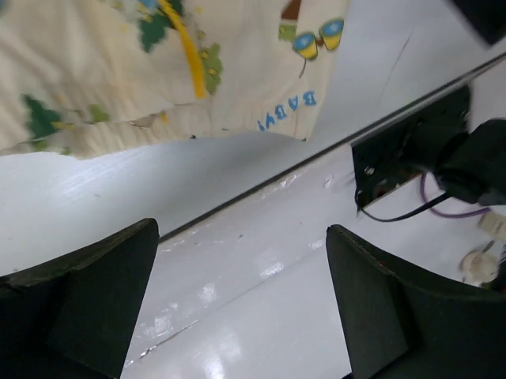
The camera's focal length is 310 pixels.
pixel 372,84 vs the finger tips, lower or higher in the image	higher
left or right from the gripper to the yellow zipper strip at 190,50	left
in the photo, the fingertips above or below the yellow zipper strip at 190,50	below
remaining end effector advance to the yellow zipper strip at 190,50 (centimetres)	13
